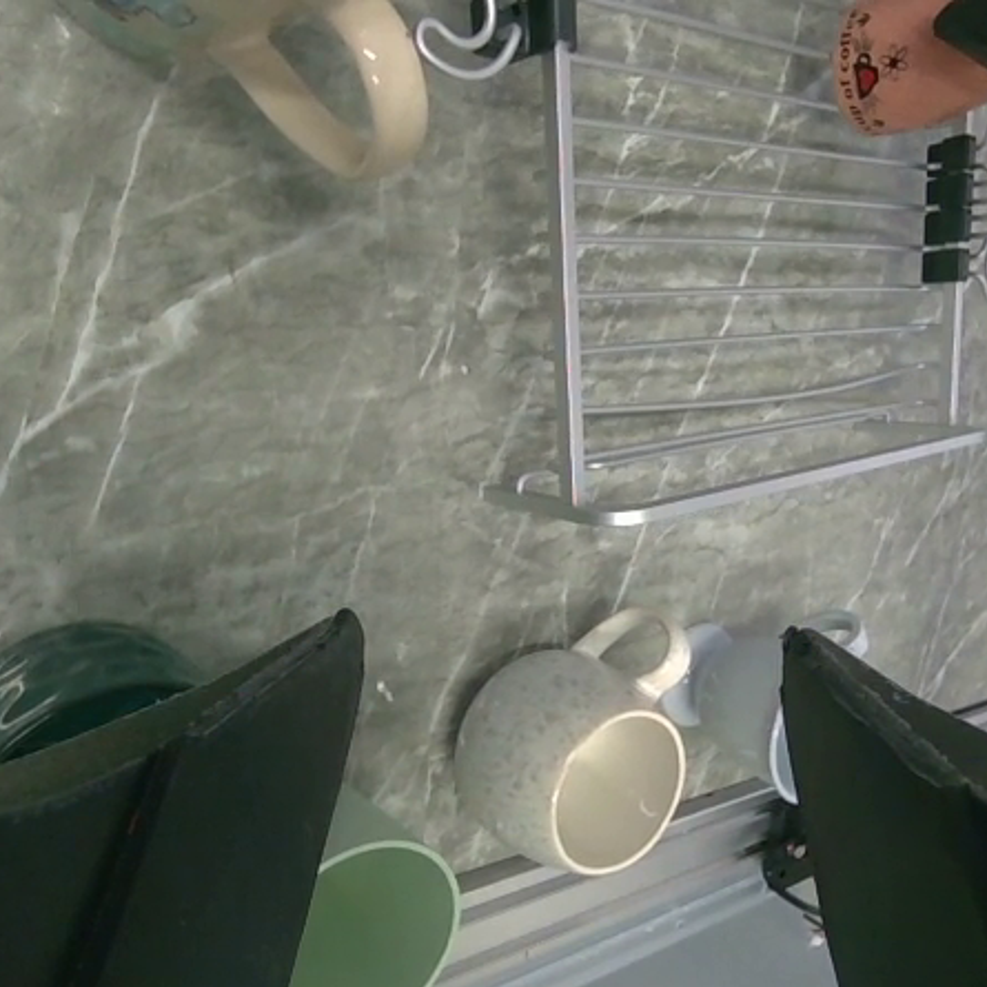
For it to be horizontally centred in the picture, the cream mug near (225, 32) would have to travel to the right.
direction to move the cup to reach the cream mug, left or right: left
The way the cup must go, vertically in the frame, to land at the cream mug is up.
